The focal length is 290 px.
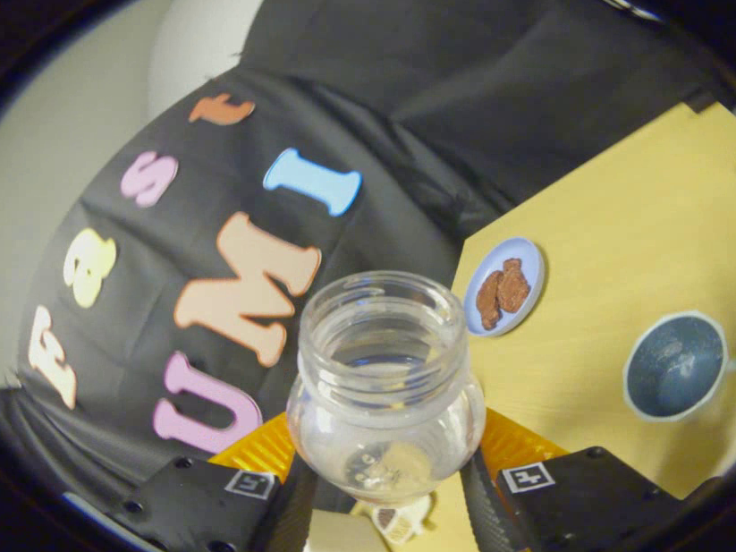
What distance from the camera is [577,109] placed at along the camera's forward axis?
508 millimetres

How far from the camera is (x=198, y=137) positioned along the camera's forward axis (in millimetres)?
862

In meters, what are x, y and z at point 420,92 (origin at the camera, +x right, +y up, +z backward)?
(0.158, 0.706, -0.785)

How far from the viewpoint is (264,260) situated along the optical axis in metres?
0.756

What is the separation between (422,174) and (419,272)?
0.418m

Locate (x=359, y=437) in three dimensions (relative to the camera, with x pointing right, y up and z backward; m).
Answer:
(-0.004, -0.060, -0.082)

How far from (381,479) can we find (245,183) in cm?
94.1

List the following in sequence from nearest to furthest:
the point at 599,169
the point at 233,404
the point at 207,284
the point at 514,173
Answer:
1. the point at 599,169
2. the point at 233,404
3. the point at 207,284
4. the point at 514,173

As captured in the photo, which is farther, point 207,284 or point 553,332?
point 207,284

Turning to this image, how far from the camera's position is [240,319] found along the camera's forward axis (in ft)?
2.285

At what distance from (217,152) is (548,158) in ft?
3.626

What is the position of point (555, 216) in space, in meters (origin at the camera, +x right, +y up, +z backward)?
(0.339, 0.130, -0.447)

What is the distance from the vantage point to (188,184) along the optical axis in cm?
79.3

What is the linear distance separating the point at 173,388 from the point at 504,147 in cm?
128.5

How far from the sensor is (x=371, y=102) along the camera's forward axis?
0.922m

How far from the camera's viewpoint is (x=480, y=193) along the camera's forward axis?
36.43 inches

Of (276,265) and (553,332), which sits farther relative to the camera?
(276,265)

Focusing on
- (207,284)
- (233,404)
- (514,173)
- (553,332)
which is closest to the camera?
(553,332)

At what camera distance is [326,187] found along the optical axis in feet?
2.845

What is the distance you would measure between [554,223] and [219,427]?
36.53 inches

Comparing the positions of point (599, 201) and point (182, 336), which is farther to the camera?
point (182, 336)

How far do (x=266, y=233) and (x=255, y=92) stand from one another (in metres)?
0.843

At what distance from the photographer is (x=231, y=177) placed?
82.6 cm
